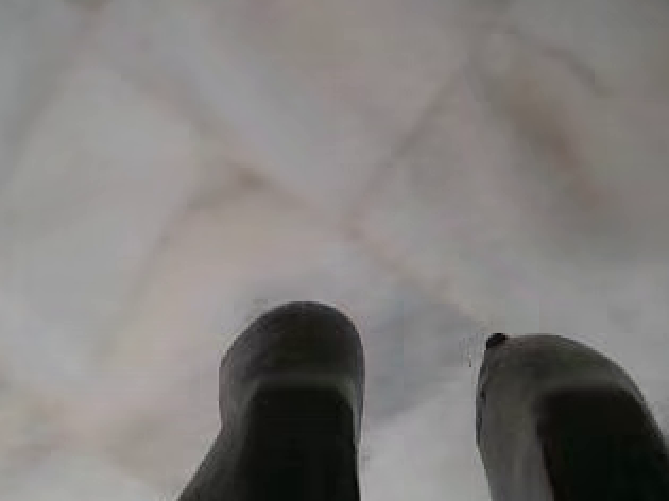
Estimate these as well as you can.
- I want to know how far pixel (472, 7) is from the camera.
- 66.9 centimeters
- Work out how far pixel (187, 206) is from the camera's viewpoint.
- 68.6 centimeters
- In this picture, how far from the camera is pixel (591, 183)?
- 64.5 centimeters
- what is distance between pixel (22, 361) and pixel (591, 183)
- 46.7 centimeters
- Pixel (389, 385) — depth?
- 65.5 centimeters
